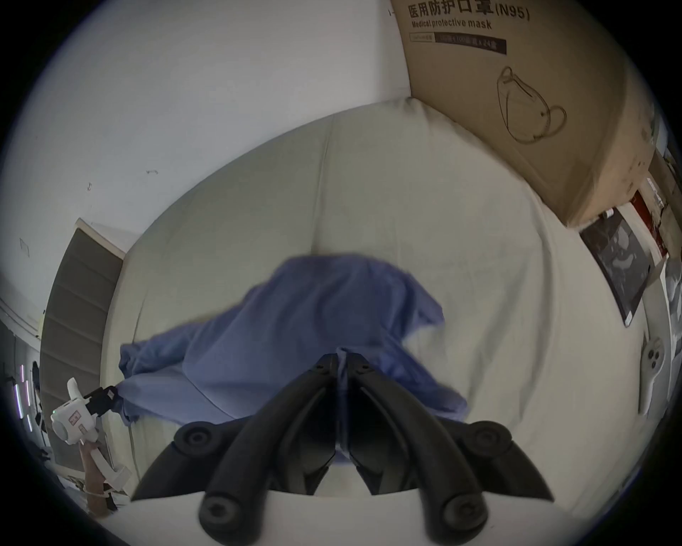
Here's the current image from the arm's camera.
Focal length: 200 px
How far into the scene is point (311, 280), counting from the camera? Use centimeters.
22.0 cm.
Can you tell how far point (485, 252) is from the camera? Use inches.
7.3 in.
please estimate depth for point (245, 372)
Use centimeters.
18.2 cm.
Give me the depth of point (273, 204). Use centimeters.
32.2 cm.
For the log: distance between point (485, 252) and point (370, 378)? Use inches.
7.6 in.
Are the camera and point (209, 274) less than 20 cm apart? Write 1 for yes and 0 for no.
0
